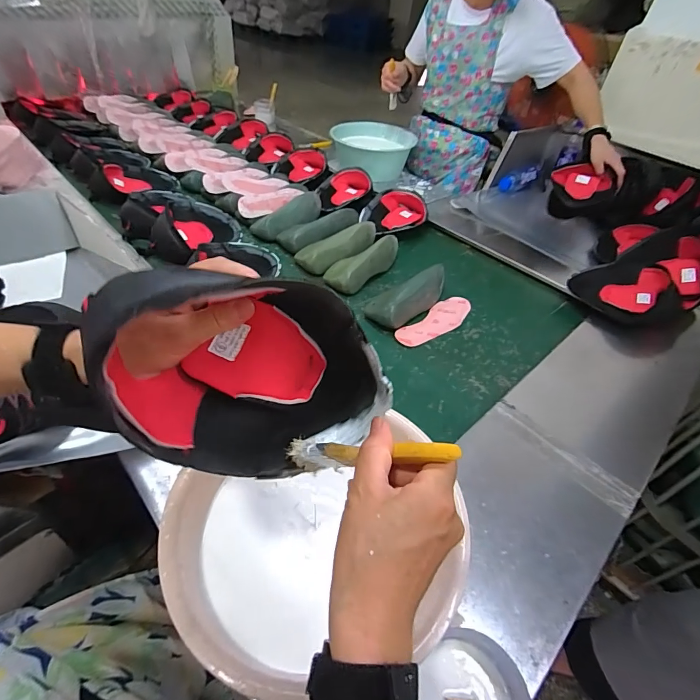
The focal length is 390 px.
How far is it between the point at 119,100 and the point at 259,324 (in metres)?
1.935

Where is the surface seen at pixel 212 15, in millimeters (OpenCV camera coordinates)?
(-643, -1561, 1825)

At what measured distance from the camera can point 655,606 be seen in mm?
683

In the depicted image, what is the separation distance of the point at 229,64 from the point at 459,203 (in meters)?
1.484

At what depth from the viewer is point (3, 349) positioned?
28.6 cm

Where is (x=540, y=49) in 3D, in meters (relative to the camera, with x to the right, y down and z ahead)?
(0.601, -0.948, 1.233)

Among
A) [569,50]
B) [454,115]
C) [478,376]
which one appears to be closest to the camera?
[478,376]

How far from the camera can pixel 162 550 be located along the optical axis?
365 mm

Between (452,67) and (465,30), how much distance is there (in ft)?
0.331

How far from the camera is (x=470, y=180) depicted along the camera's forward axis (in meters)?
1.521

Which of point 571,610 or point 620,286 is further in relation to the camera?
point 620,286

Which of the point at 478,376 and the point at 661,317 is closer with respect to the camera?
the point at 478,376

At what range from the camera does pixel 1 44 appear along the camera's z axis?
1449 mm

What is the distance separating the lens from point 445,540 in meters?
0.239

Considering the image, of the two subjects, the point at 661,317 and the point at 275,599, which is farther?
the point at 661,317

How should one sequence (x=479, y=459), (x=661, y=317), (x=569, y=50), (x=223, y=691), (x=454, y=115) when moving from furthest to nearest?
1. (x=454, y=115)
2. (x=569, y=50)
3. (x=661, y=317)
4. (x=479, y=459)
5. (x=223, y=691)

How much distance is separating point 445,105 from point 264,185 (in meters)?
0.756

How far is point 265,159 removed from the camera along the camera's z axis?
62.28 inches

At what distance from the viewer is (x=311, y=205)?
118.3 cm

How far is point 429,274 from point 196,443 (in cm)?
74.1

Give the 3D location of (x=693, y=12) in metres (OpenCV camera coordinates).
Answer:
(1.236, -1.213, 1.408)

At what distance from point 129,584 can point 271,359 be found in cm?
43.3

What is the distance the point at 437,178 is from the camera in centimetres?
152.5
